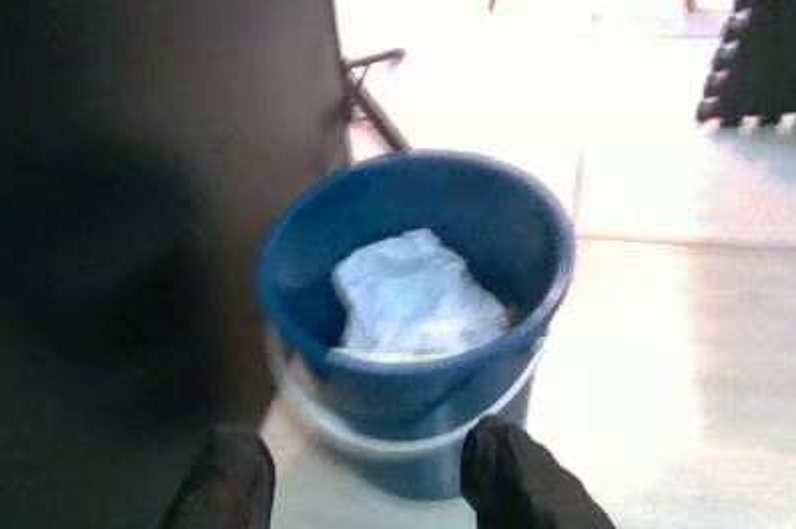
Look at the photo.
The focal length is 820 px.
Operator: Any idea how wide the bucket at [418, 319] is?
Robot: My estimate is 26.3cm.
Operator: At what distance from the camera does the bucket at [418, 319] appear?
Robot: Estimated at 85.2cm.
